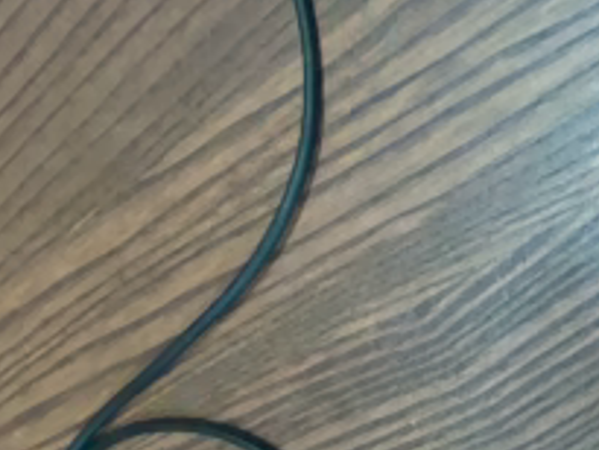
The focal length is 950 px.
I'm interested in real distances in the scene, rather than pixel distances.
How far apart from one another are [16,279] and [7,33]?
0.076 metres

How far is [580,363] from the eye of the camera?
0.708 feet

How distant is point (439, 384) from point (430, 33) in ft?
0.284

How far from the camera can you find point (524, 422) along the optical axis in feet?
0.732

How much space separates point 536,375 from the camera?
0.221 metres

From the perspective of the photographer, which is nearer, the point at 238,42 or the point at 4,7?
the point at 238,42

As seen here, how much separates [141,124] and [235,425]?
0.296ft

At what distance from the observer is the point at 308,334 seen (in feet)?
0.833

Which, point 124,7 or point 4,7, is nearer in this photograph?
point 124,7

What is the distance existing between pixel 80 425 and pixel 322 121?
12.5cm

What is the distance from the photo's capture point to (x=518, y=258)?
223 mm

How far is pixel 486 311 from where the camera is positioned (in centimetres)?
22.8

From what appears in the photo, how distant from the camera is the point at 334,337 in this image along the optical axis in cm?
25.0

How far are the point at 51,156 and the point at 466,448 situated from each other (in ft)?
0.508

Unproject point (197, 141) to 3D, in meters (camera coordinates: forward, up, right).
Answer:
(0.271, 0.023, -0.028)

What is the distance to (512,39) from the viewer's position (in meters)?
0.223

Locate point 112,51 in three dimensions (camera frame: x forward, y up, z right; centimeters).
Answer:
(28.6, 4.9, -5.3)

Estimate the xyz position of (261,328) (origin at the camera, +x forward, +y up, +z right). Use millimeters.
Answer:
(262, -29, -10)

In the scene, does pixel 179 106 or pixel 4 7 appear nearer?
pixel 179 106

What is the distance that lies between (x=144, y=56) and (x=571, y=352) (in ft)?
0.480

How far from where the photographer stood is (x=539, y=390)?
22.1 centimetres
